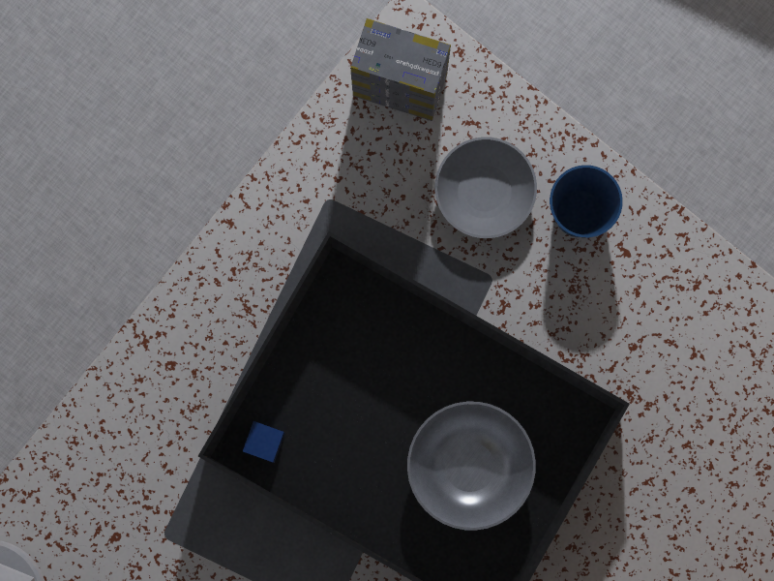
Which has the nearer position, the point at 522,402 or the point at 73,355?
the point at 522,402

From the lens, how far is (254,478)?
2952 millimetres

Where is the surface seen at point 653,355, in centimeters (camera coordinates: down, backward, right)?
(7.8, -296.8, 32.0)

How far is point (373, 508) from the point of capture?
2.95 meters

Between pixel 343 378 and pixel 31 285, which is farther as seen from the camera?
pixel 31 285

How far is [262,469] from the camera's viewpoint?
2.95 m

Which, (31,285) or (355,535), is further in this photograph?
(31,285)

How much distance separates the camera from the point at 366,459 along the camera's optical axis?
9.690ft

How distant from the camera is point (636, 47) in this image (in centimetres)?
365.2

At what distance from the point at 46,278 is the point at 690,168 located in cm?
95.7

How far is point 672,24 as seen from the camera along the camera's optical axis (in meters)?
3.65

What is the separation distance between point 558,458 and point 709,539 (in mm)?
204

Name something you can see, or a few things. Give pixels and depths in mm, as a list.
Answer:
- box (400, 69): 2809 mm

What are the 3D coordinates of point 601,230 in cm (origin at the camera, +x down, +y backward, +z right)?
(-6.9, -288.2, 25.0)

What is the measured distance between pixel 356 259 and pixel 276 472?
272 millimetres

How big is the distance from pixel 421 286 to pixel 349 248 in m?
0.10

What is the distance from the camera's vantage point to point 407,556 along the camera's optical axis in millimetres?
2943

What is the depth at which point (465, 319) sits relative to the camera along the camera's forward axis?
291.1cm
